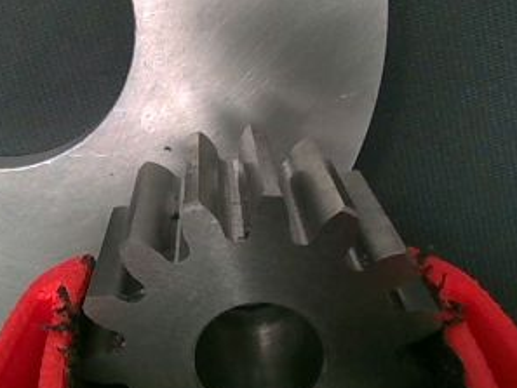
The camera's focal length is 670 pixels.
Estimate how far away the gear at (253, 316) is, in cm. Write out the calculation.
Actual size ≈ 3.8 cm
Edge pixels: (97, 269), (410, 364)
Apparent size = sqrt((410 - 97)^2 + (364 - 269)^2) = 327 px
Distance from the camera = focal length * actual size / apparent size = 670 * 3.8 / 327 = 7.8 cm
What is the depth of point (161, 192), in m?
0.093
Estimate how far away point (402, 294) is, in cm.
7.7
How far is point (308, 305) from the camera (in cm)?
7.5
